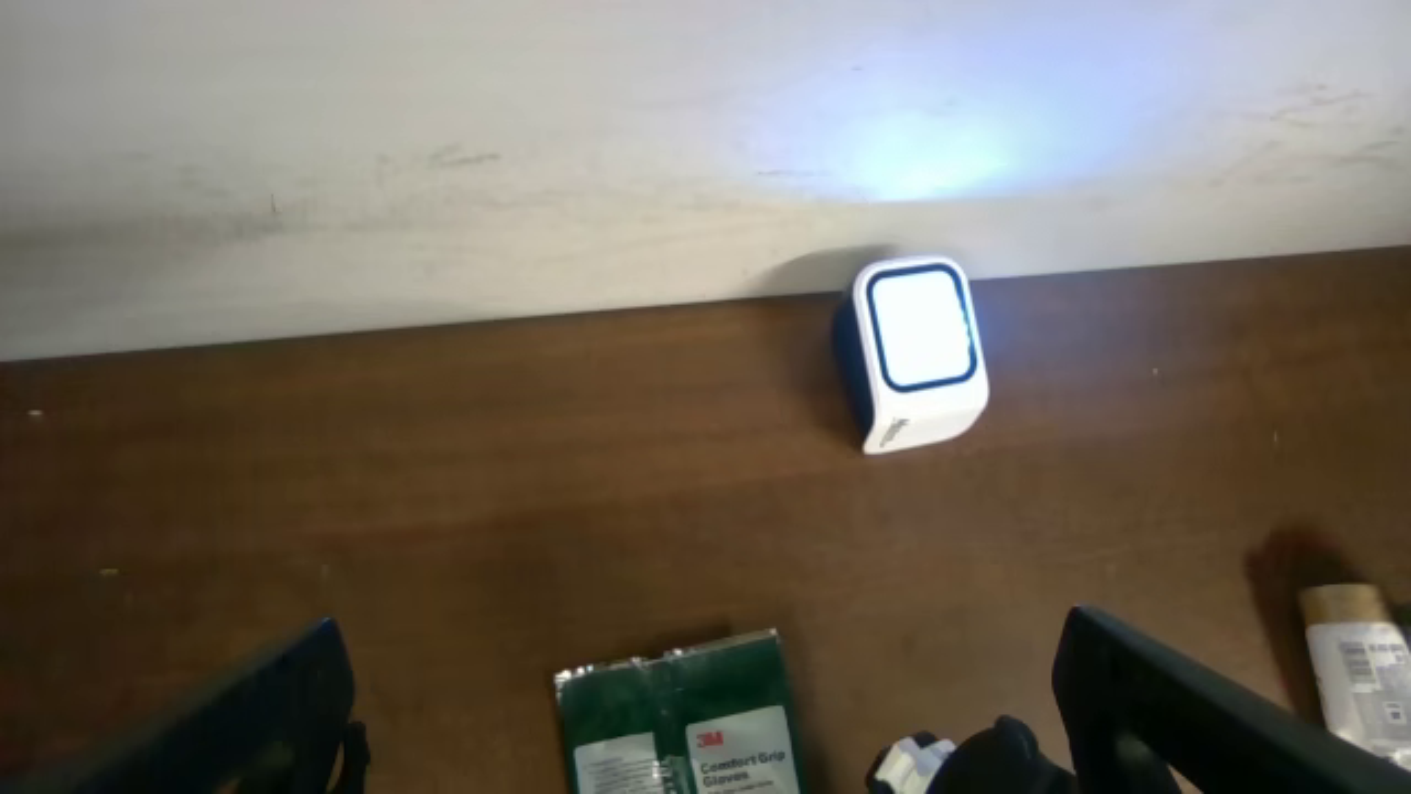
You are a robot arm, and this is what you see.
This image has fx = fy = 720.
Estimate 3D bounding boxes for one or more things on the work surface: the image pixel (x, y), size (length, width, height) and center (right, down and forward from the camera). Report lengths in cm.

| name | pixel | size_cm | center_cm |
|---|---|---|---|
| black and white object | [907, 340] | [11.6, 9.2, 8.9] | [14.4, -2.5, 52.3] |

